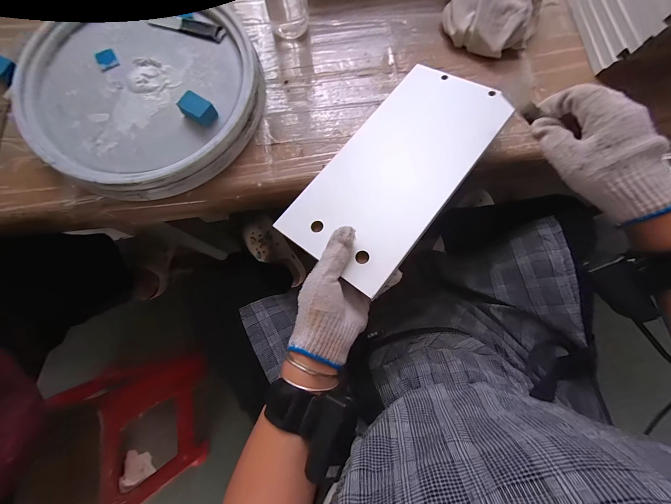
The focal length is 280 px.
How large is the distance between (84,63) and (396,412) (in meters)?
0.55

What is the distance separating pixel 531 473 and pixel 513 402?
95mm

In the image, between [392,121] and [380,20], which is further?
[380,20]

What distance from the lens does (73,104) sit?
1.174ft

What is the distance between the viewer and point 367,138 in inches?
14.21

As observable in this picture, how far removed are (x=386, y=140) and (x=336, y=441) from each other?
0.33 m

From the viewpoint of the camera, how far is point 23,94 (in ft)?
1.16

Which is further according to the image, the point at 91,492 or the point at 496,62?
the point at 91,492

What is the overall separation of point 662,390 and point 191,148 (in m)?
0.83

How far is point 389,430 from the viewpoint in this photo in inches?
8.68

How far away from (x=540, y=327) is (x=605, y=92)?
291 mm

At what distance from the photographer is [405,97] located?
1.212 ft

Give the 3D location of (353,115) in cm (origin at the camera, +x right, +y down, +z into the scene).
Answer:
(2.4, -18.4, 38.1)

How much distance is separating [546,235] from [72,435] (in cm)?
93.0

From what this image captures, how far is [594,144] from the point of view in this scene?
246 millimetres

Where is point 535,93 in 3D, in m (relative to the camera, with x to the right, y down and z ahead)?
(0.277, -0.218, 0.390)

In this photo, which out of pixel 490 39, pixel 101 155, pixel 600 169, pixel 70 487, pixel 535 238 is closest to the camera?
pixel 600 169

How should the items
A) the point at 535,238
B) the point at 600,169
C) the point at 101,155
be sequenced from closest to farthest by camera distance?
the point at 600,169
the point at 101,155
the point at 535,238

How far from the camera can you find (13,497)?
0.44 metres

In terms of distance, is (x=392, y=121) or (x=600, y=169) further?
(x=392, y=121)

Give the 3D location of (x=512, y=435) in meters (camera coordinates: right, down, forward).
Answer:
(0.115, 0.119, 0.183)

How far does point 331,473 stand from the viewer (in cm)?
23.4

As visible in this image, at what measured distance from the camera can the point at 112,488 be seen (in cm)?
64.5
